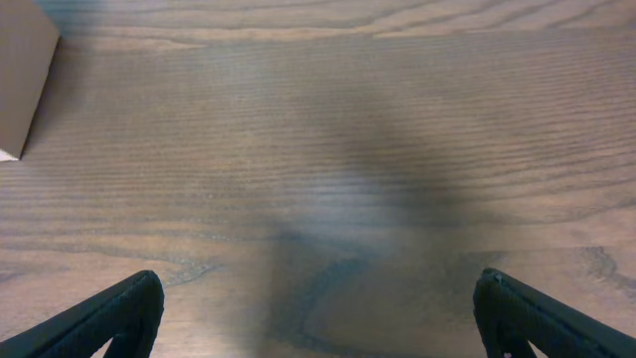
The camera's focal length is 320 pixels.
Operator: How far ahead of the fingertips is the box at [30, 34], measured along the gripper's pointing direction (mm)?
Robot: About 194 mm
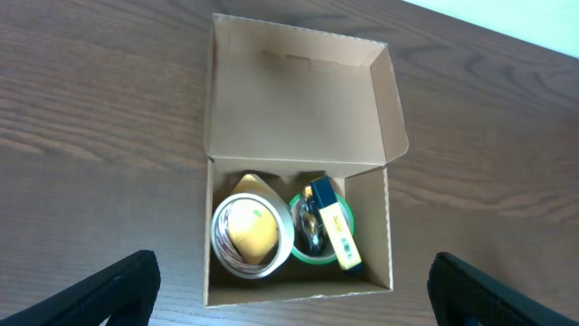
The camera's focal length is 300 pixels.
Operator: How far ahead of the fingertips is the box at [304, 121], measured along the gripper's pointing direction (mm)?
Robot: About 230 mm
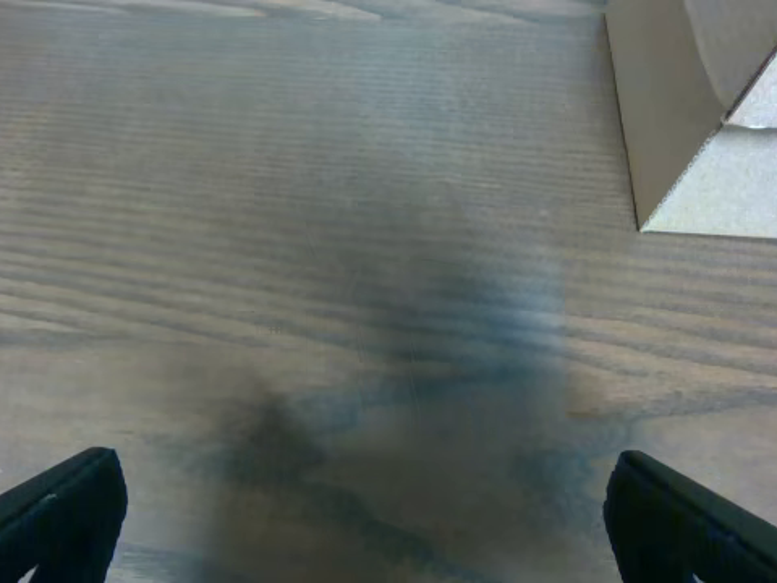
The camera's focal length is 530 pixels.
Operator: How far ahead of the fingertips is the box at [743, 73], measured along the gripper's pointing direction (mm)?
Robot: About 80 mm
